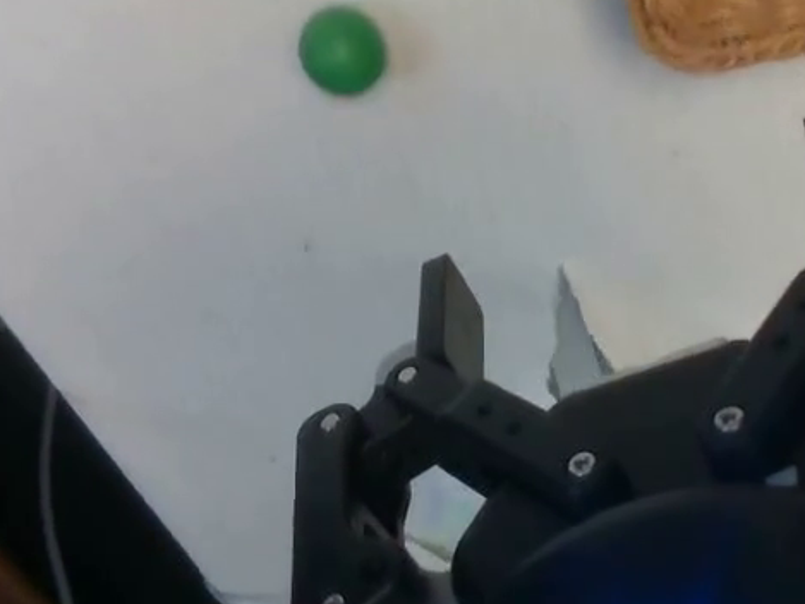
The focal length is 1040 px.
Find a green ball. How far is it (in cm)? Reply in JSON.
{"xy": [342, 50], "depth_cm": 51.1}
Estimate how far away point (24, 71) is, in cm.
57.1
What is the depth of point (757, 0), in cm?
48.4
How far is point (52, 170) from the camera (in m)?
0.61
